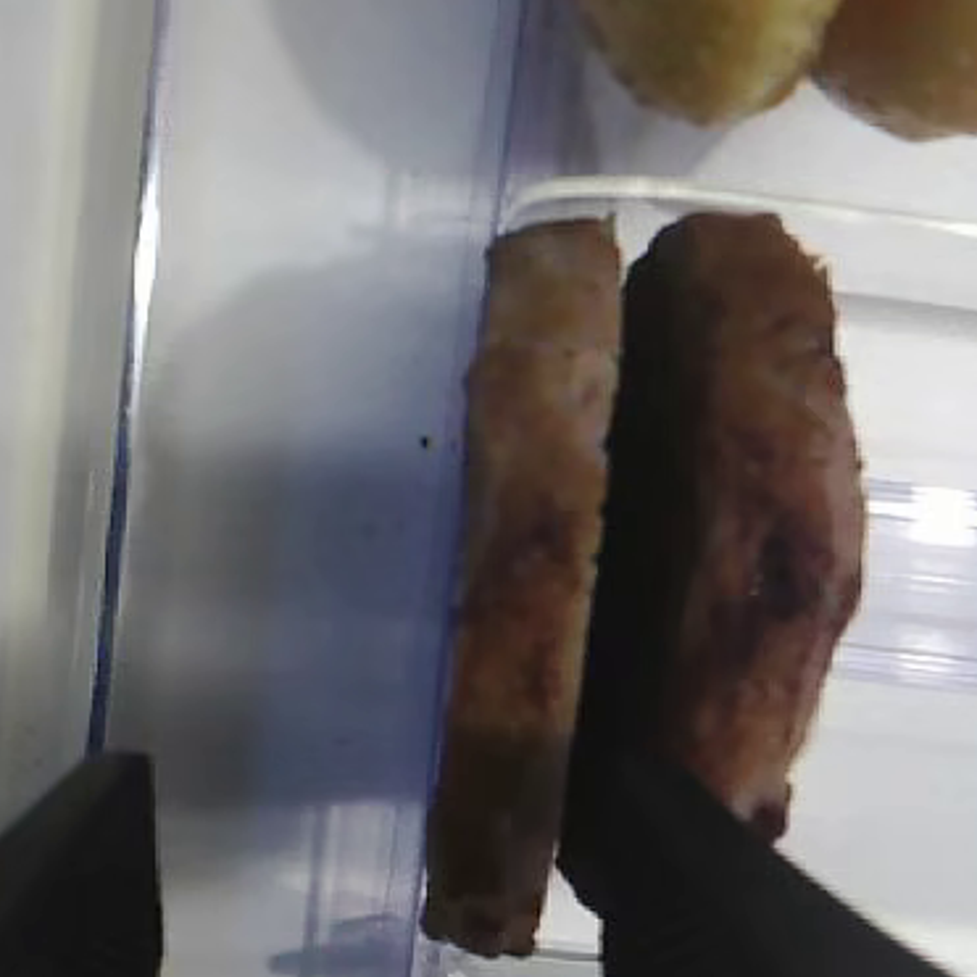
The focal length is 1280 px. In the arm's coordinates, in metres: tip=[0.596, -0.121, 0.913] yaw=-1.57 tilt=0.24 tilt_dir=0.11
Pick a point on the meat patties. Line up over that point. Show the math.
Meat patties: pixel (649, 556)
Where the gripper would land: (398, 623)
Gap right in the image ~ 0.027 m
Gap up in the image ~ 0.023 m
Image right, in the arm's axes = (cos(yaw), sin(yaw)) = (cos(-1.57), sin(-1.57)) = (0.001, -1.000)
Image up, in the arm's axes = (-sin(yaw), cos(yaw)) = (1.000, 0.001)
Move = gap right * image right + gap up * image up = 0.027 * (0.001, -1.000) + 0.023 * (1.000, 0.001) = (0.023, -0.027) m
Target = tip + move = (0.596, -0.121) + (0.023, -0.027) = (0.619, -0.148) m
Distance to move = sqrt(0.023**2 + (-0.027)**2) = 0.035 m
Lined up before the move (within 0.02 m)? 0.035 >= 0.02, so no
